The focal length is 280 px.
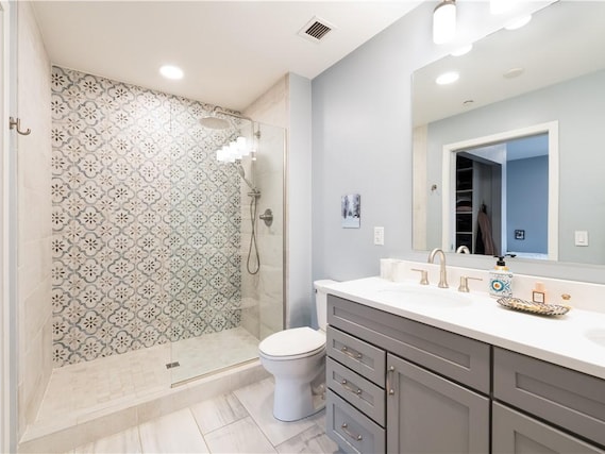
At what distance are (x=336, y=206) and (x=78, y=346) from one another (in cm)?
236

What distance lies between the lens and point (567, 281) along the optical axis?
1152 mm

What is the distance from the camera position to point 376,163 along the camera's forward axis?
1.86 meters

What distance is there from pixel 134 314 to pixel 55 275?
2.19ft

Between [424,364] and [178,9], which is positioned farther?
[178,9]

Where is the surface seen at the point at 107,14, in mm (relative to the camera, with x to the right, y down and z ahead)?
(-1142, -1244, 1563)

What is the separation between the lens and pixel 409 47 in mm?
1676

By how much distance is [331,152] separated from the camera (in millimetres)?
2196

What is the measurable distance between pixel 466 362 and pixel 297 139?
75.4 inches

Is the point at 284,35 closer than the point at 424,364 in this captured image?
No

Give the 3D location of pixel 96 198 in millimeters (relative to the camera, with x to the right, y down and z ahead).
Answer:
(-1723, -239, 2221)

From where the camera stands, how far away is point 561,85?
3.83 ft

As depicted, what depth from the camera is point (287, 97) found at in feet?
7.50

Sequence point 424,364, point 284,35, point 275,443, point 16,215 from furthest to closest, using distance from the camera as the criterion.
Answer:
1. point 284,35
2. point 275,443
3. point 16,215
4. point 424,364

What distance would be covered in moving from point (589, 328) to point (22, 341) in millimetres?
2410

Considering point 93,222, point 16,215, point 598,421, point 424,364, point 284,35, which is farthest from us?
point 93,222

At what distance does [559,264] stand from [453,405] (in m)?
0.74

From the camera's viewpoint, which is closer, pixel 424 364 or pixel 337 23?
pixel 424 364

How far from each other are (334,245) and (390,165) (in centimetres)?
74

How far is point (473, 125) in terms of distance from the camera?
1.44m

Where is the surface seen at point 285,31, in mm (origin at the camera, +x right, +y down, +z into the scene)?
(-115, -1253, 1766)

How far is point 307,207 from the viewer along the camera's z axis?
240cm

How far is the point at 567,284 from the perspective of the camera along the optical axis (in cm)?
114
